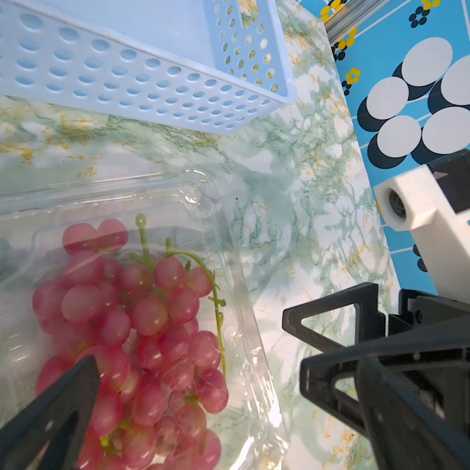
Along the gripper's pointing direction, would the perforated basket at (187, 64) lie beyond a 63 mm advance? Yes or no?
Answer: yes
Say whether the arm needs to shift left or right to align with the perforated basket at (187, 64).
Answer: Confirmed: left.
